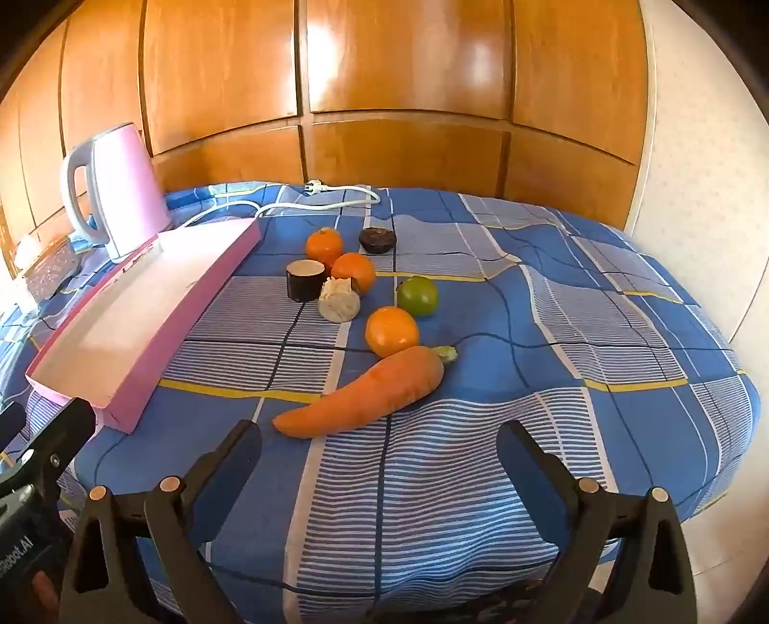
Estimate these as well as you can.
### Looking at this image, is the long orange carrot too wide for a gripper whose fingers open to 4 cm? True or false?
False.

### To bring the long orange carrot to the shallow pink cardboard tray at [148, 326], should the robot move it toward the left or the right side of the image?
Left.

